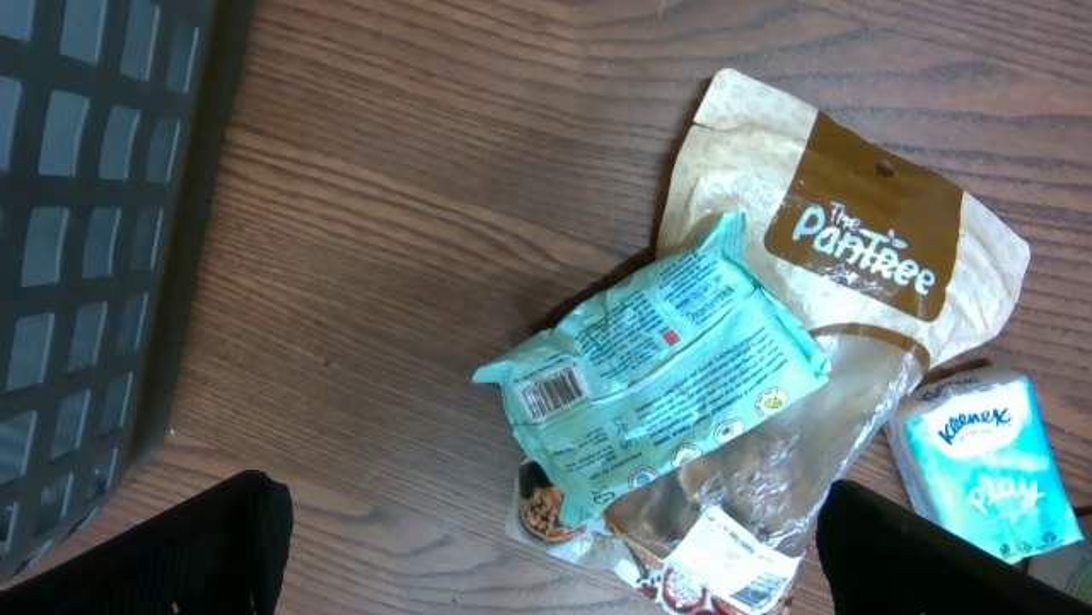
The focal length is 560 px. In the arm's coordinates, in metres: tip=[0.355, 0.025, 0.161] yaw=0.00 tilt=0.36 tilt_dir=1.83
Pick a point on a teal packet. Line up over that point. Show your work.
Teal packet: at (679, 357)
Where the gripper would land: (576, 356)
Error right in the picture ~ 0.040 m
Error up in the picture ~ 0.002 m
Picture right, in the arm's axes = (cos(yaw), sin(yaw)) = (cos(0.00), sin(0.00)) = (1.000, 0.000)
Picture up, in the arm's axes = (-sin(yaw), cos(yaw)) = (0.000, 1.000)
Move = error right * picture right + error up * picture up = 0.040 * (1.000, 0.000) + 0.002 * (0.000, 1.000) = (0.040, 0.002) m
Goal = tip + move = (0.355, 0.025) + (0.040, 0.002) = (0.395, 0.027) m
Length of the move = sqrt(0.040**2 + 0.002**2) = 0.040 m
Lined up already (within 0.02 m)? 0.040 >= 0.02, so no
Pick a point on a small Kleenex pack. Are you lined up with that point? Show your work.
Small Kleenex pack: at (964, 427)
Where the gripper would land: (576, 356)
Error right in the picture ~ 0.157 m
Error up in the picture ~ -0.026 m
Picture right, in the arm's axes = (cos(yaw), sin(yaw)) = (cos(0.00), sin(0.00)) = (1.000, 0.000)
Picture up, in the arm's axes = (-sin(yaw), cos(yaw)) = (0.000, 1.000)
Move = error right * picture right + error up * picture up = 0.157 * (1.000, 0.000) + (-0.026) * (0.000, 1.000) = (0.157, -0.026) m
Goal = tip + move = (0.355, 0.025) + (0.157, -0.026) = (0.512, -0.001) m
Length of the move = sqrt(0.157**2 + (-0.026)**2) = 0.159 m
Lined up (within 0.02 m)? 0.159 >= 0.02, so no
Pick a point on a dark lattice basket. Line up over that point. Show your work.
Dark lattice basket: at (120, 67)
Where the gripper would land: (576, 356)
Error right in the picture ~ -0.152 m
Error up in the picture ~ 0.103 m
Picture right, in the arm's axes = (cos(yaw), sin(yaw)) = (cos(0.00), sin(0.00)) = (1.000, 0.000)
Picture up, in the arm's axes = (-sin(yaw), cos(yaw)) = (0.000, 1.000)
Move = error right * picture right + error up * picture up = -0.152 * (1.000, 0.000) + 0.103 * (0.000, 1.000) = (-0.152, 0.103) m
Goal = tip + move = (0.355, 0.025) + (-0.152, 0.103) = (0.203, 0.128) m
Length of the move = sqrt((-0.152)**2 + 0.103**2) = 0.184 m
Lined up already (within 0.02 m)? 0.184 >= 0.02, so no
